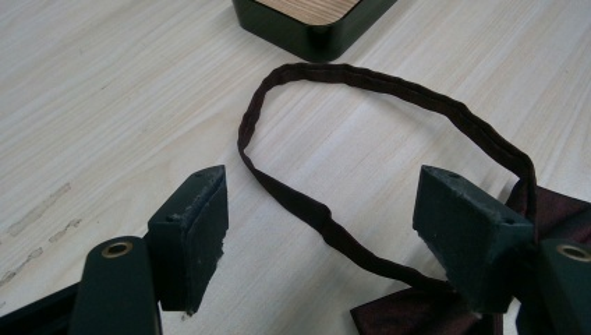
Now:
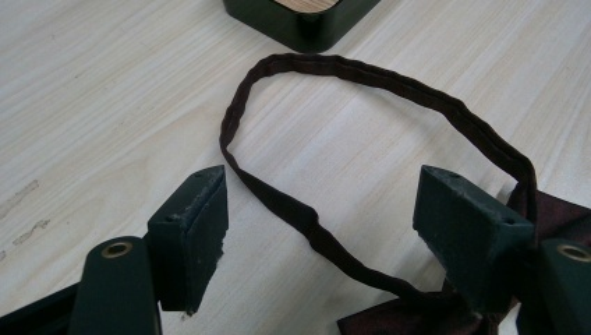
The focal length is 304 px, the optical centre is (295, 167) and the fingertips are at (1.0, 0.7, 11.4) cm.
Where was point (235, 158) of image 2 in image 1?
[251, 160]
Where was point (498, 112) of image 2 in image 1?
[500, 114]
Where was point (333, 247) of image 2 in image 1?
[346, 241]
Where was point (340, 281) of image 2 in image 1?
[353, 272]
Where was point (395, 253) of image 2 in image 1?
[404, 246]
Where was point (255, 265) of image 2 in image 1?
[272, 260]
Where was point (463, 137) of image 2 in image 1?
[466, 137]
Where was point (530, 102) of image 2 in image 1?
[531, 104]
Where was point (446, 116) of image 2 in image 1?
[450, 118]
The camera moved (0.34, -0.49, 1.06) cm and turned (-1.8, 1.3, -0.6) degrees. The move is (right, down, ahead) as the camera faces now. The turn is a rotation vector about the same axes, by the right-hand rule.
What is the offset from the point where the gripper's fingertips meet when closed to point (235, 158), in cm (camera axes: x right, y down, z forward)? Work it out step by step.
In image 1: (251, 160)
Lens distortion: small
Corrected for the turn = (251, 160) rotated by (1.8, -1.3, 0.6) degrees = (244, 150)
Parallax in x = 244 - 235 = 9 px, too small to triangulate
Depth by eye ≈ 16.7 cm
Right of the camera = (x - centre x) × depth / focal length = (235 - 295) × 16.7 / 304 = -3.3 cm
Down from the camera = (y - centre y) × depth / focal length = (158 - 167) × 16.7 / 304 = -0.5 cm
Offset = (right, down, depth) - fingertips = (-3.3, -0.5, 16.7) - (1.0, 0.7, 11.4) = (-4.3, -1.2, 5.3) cm
Would the fingertips close on that exact spot? no
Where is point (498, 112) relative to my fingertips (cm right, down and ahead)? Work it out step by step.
In image 1: (500, 114)
Lens distortion: small
Corrected for the turn = (500, 114) rotated by (1.8, -1.3, 0.6) degrees = (492, 107)
Parallax in x = 492 - 498 = -6 px, too small to triangulate
Depth by eye ≈ 17.0 cm
Right of the camera ≈ 11.5 cm
Down from the camera ≈ -3.1 cm
Offset = (right, down, depth) - fingertips = (11.5, -3.1, 17.0) - (1.0, 0.7, 11.4) = (10.5, -3.8, 5.6) cm
Would the fingertips close on that exact spot? no
